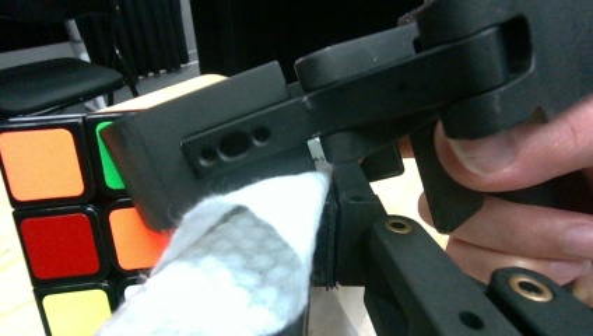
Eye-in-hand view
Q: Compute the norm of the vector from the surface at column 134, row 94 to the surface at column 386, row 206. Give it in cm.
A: approx. 111.7 centimetres
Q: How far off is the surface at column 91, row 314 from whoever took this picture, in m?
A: approx. 0.061 metres
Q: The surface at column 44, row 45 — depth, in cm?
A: approx. 141.5 centimetres
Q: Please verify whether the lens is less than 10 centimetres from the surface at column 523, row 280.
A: yes
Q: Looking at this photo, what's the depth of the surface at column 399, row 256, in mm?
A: approx. 73 millimetres
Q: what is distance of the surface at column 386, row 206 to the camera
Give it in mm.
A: approx. 288 millimetres
